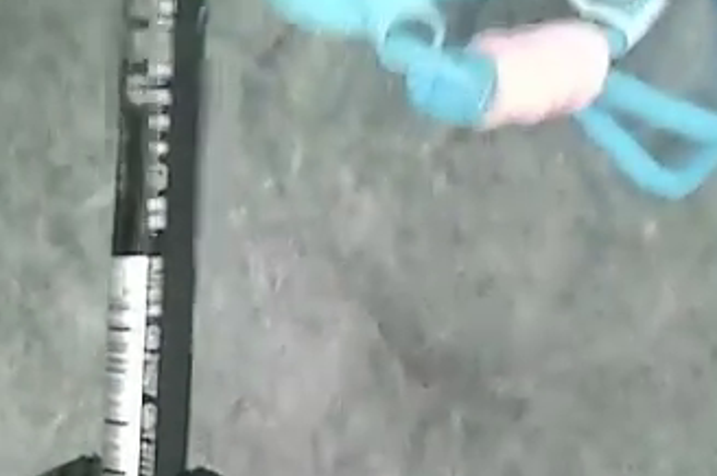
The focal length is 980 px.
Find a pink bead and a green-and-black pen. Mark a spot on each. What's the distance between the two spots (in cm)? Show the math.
Pink bead: pixel (521, 75), depth ≈ 22.0 cm
Green-and-black pen: pixel (151, 252), depth ≈ 12.6 cm
Difference across the image ≈ 9.0 cm
Depth difference = 22.0 - 12.6 = 9.4 cm
Straight-line distance = √(difference across the image² + depth difference²) = √(9.0² + 9.4²) = 13.0 cm
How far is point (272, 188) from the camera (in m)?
0.23
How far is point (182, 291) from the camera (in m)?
0.13
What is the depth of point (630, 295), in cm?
23.7
